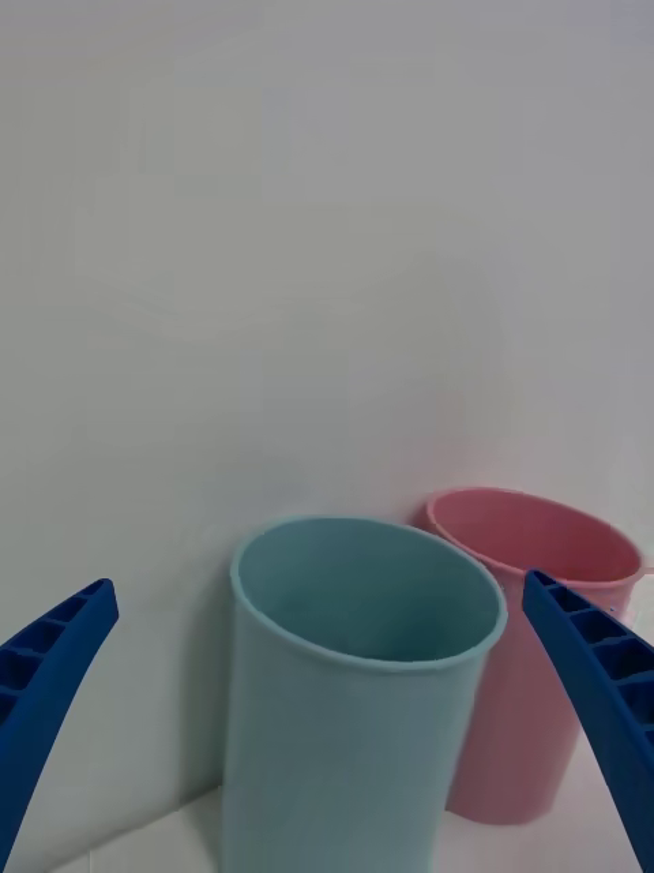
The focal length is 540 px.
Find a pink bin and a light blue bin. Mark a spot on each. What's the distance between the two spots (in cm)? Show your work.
Pink bin: pixel (545, 546), depth: about 49.5 cm
Light blue bin: pixel (356, 724), depth: about 26.5 cm
Gap in the image plane: about 19.4 cm
Depth gap = 49.5 - 26.5 = 23.0 cm
Total distance = sqrt(gap in the image plane^2 + depth gap^2) = sqrt(19.4^2 + 23.0^2) = 30.1 cm
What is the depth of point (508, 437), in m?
0.515
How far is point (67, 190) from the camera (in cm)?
25.1
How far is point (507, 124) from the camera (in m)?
0.403
